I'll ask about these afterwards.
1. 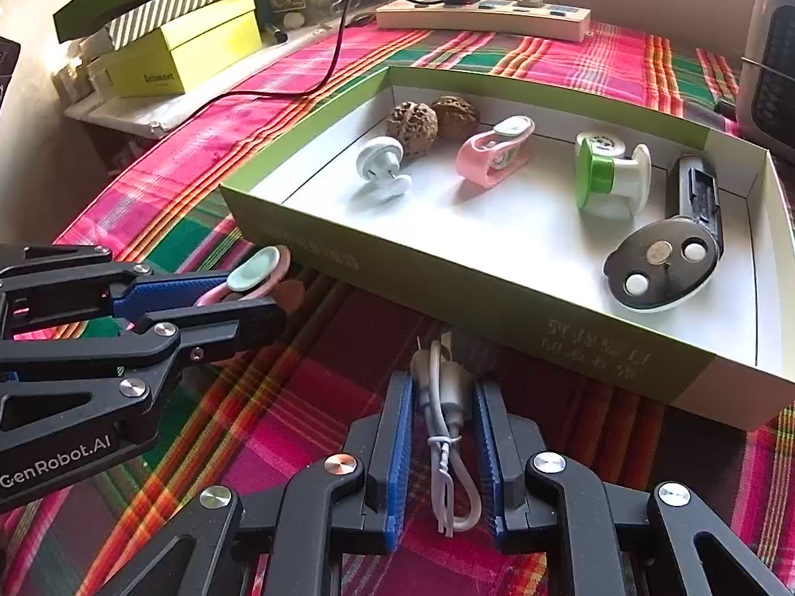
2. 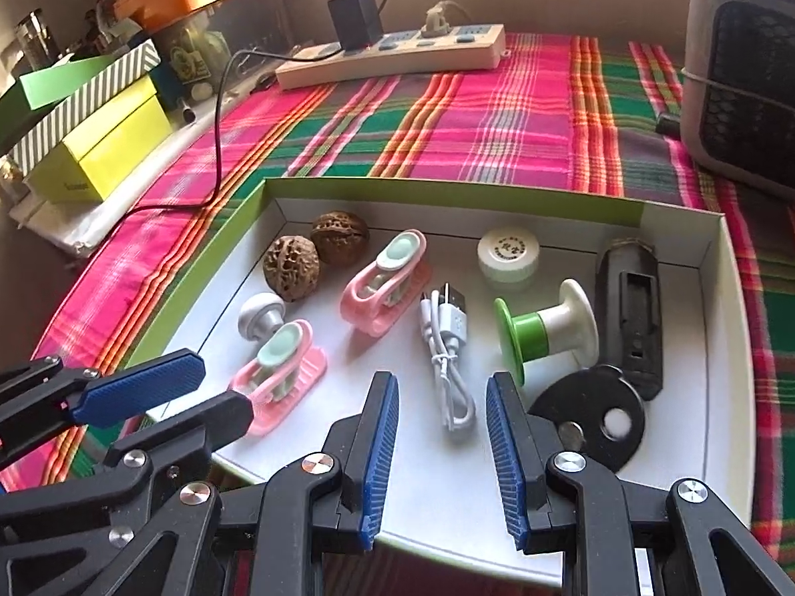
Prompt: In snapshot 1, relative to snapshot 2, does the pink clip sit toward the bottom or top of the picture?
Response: top

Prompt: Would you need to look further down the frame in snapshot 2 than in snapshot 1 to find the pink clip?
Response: yes

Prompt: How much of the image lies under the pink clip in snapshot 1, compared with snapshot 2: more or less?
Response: more

